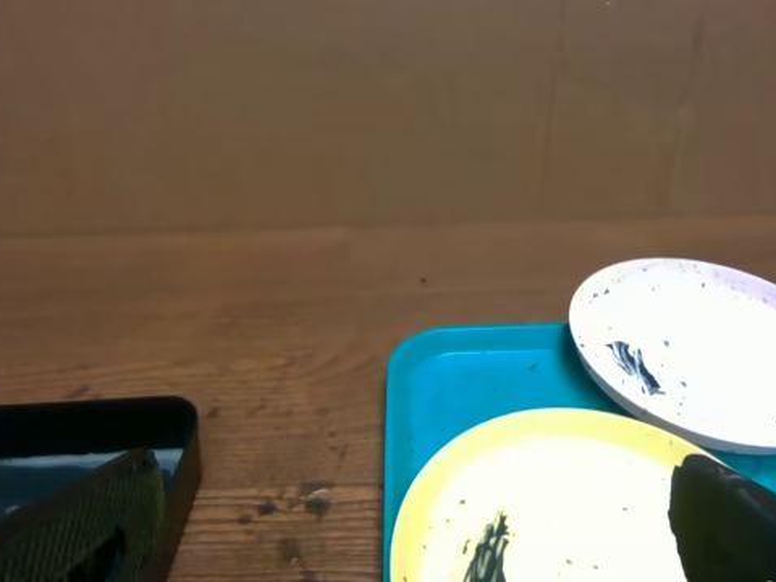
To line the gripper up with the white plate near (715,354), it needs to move 0.212 m right.
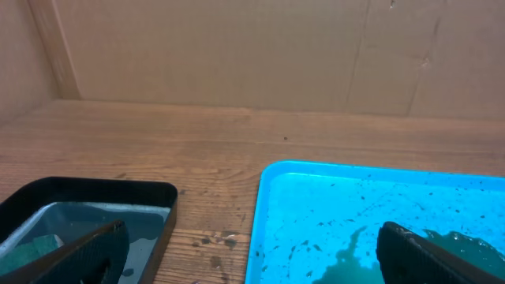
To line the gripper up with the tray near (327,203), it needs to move 0.098 m right.
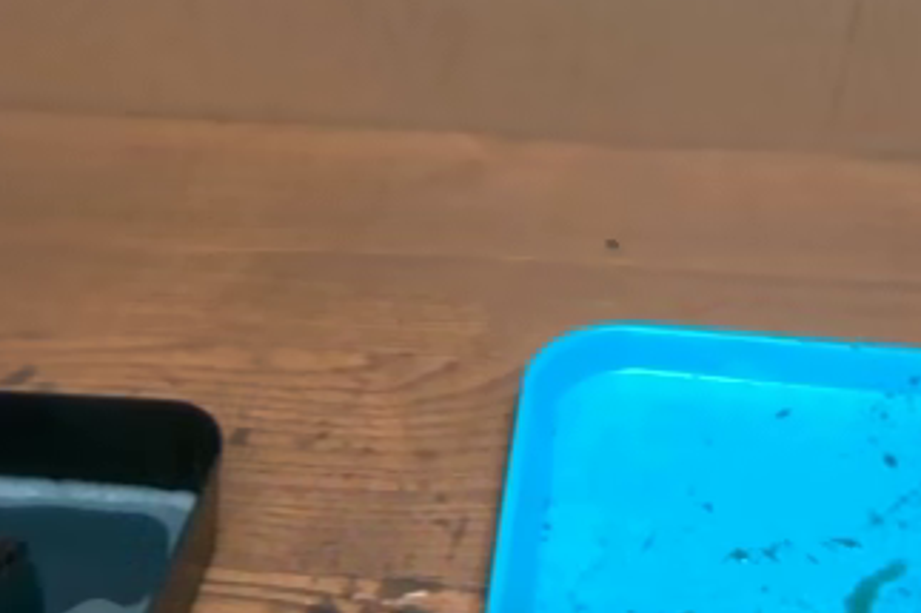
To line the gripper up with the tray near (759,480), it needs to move 0.098 m right.
